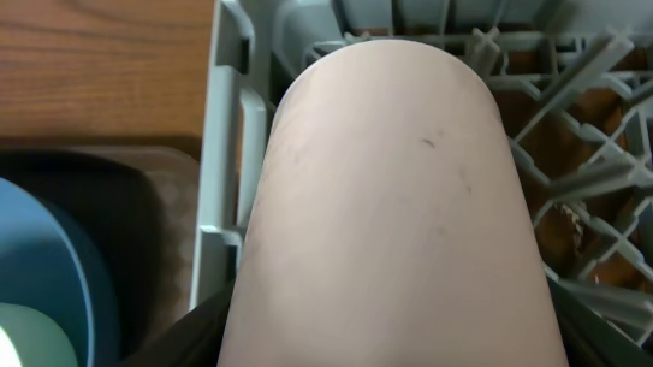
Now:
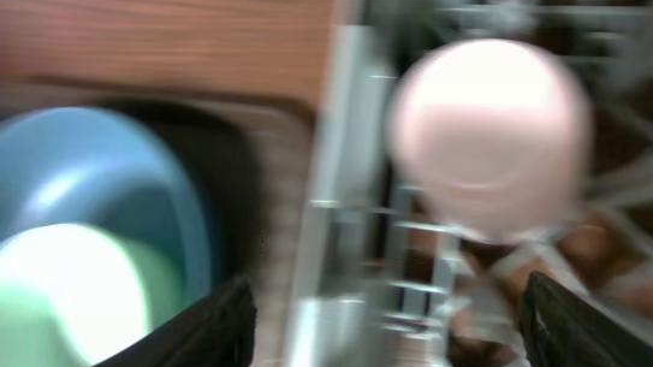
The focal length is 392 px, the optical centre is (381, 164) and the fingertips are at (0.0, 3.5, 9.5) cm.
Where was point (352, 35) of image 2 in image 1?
[221, 75]
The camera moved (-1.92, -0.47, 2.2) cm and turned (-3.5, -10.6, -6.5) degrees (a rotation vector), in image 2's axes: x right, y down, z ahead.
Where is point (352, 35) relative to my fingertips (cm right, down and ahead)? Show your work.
In image 1: (221, 75)
Lens distortion: small
Without the rotation = (221, 75) rotated by (3.5, 10.6, 6.5) degrees = (310, 42)
Disparity in x = 310 − 352 = -42 px
Pixels from centre = 310 − 381 = -71 px
Depth = (focal length × move right − pixels from centre × move ahead) / disparity = (392 × (-1.92) − (-71) × 2.2) / (-42) = (-752.64 − (-156.2)) / (-42) = -596.44 / (-42) = 14.2 cm
Right of the camera = (x − centre x) × depth / focal length = (352 − 381) × 14.2 / 392 = -1.1 cm
Down from the camera = (y − centre y) × depth / focal length = (35 − 164) × 14.2 / 392 = -4.7 cm
Offset = (right, down, depth) − fingertips = (-1.1, -4.7, 14.2) − (0.0, 3.5, 9.5) = (-1.1, -8.2, 4.7) cm
Is that point where the fingertips would close? no
